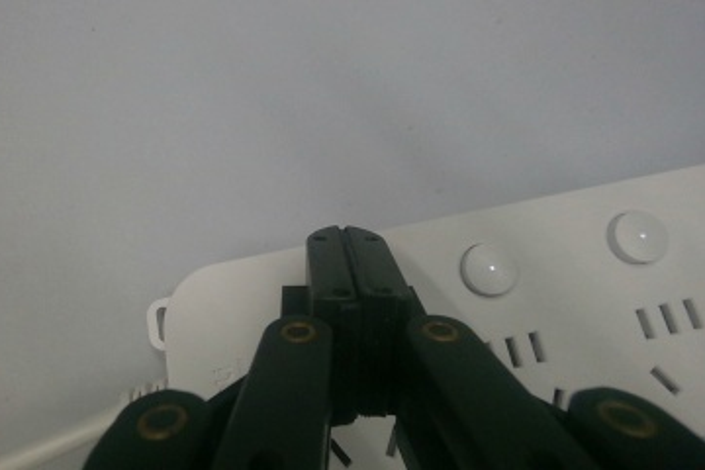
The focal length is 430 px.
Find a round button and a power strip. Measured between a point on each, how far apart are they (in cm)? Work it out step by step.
Round button: at (637, 232), depth: about 11.3 cm
Power strip: at (570, 271), depth: about 11.3 cm
Difference across the image: about 2.1 cm
Depth difference = 11.3 - 11.3 = 0.0 cm
Total distance = sqrt(difference across the image^2 + depth difference^2) = sqrt(2.1^2 + 0.0^2) = 2.1 cm
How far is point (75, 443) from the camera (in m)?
0.13
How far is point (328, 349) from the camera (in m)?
0.07
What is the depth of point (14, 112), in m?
0.16
